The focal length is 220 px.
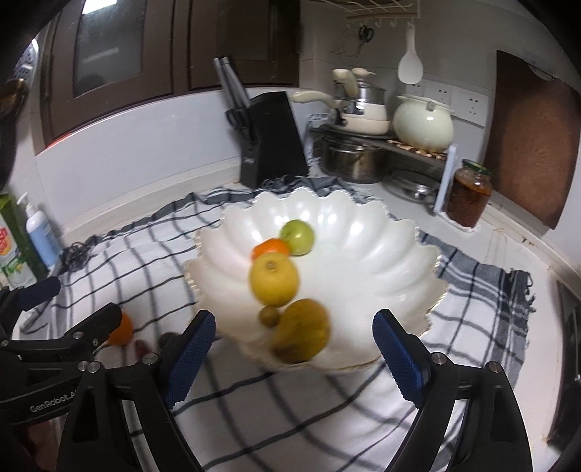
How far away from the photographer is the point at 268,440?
5.36 inches

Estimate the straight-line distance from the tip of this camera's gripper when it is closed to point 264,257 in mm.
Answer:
96

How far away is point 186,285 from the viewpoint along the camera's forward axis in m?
0.28

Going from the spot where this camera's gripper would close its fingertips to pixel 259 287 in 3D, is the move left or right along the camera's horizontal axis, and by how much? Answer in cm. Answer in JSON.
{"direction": "left", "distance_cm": 3.4}

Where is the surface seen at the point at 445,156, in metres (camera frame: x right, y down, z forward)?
(0.355, -0.219, 0.405)

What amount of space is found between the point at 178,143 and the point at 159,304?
0.38 meters

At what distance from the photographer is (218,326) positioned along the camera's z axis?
6.73 inches

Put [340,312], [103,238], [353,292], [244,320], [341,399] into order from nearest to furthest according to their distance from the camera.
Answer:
[341,399], [244,320], [340,312], [353,292], [103,238]

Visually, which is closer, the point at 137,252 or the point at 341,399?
the point at 341,399

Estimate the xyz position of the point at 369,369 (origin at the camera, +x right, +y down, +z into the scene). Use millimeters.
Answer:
(75, 118, 189)

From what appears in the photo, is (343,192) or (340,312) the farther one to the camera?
(343,192)

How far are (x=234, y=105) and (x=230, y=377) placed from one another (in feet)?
1.65

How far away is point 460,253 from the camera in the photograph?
0.977 ft

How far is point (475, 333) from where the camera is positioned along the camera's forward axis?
202 millimetres

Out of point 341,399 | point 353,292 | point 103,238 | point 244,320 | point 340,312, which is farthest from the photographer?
point 103,238

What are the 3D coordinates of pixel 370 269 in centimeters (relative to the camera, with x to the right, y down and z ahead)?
(10.5, 2.7, 29.3)

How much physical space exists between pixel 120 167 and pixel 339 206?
0.47 m

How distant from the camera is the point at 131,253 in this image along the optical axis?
31.8 centimetres

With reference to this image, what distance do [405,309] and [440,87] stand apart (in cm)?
60.1

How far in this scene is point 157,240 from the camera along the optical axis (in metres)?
0.35

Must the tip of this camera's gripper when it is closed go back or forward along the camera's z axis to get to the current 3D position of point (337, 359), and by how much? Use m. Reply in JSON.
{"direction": "forward", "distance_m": 0.054}

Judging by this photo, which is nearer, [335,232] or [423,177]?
[335,232]

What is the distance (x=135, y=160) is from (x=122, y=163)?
3.3cm

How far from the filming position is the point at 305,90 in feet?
1.85

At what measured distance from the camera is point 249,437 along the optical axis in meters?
0.14

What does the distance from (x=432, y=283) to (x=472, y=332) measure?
108 mm

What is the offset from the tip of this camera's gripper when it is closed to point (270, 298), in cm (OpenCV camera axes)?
(-2.4, 1.2, 8.7)
